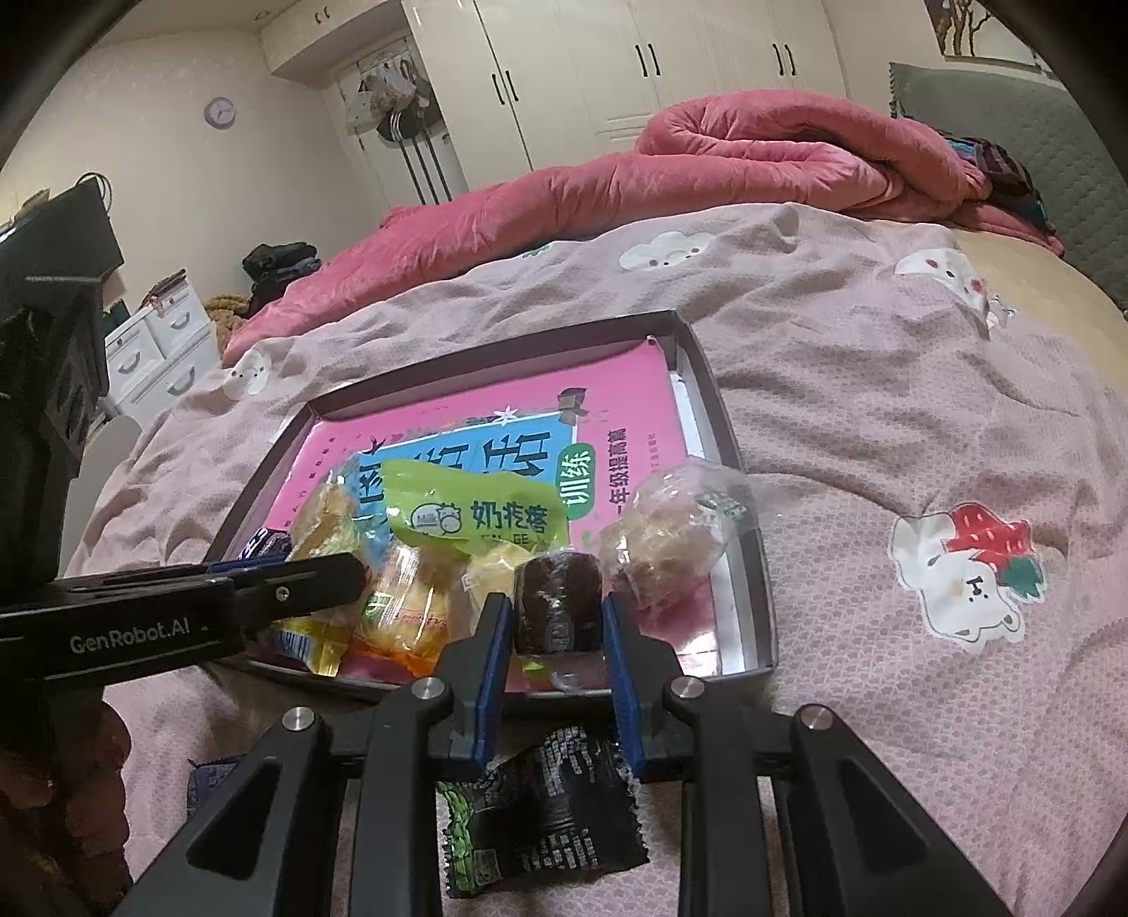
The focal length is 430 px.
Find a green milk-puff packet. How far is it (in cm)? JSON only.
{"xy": [464, 511], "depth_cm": 15.2}
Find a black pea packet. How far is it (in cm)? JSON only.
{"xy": [554, 813], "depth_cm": 9.4}
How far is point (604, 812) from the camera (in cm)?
9.7
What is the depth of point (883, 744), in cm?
8.6
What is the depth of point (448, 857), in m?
0.104
